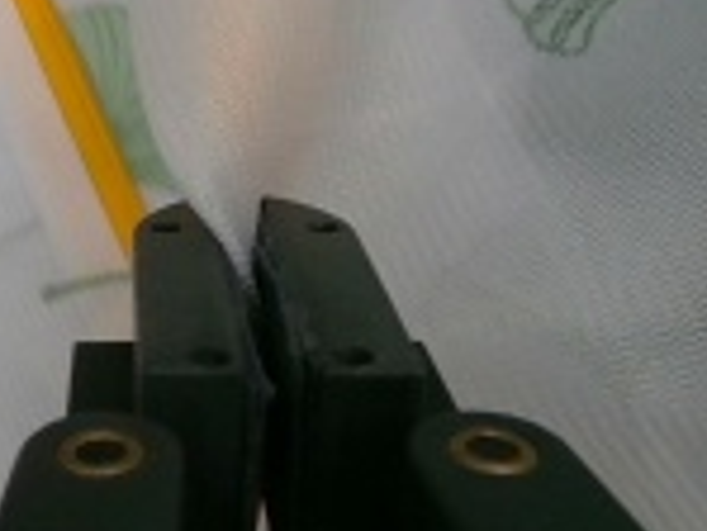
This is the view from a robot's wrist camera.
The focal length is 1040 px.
The distance between the lens and the zipper at pixel (26, 2) is 17.2 cm.
The distance between the lens and the bag fabric at pixel (685, 192) is 18.4 cm.
The distance between the lens and the surface at (495, 381) is 16.9 cm.
The distance between the lens and the surface at (287, 97) is 15.5 cm.
The distance between the lens and the surface at (35, 495) is 6.4 cm.
The distance between the lens and the surface at (367, 305) is 9.0 cm.
